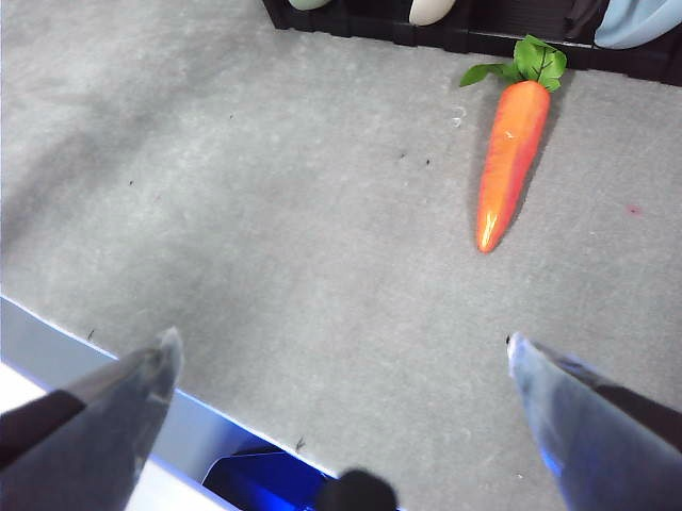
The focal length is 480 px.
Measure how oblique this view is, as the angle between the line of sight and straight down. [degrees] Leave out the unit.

30

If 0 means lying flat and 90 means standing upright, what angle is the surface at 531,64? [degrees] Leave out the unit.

28

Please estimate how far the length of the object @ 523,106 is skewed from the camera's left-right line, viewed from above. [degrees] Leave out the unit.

66

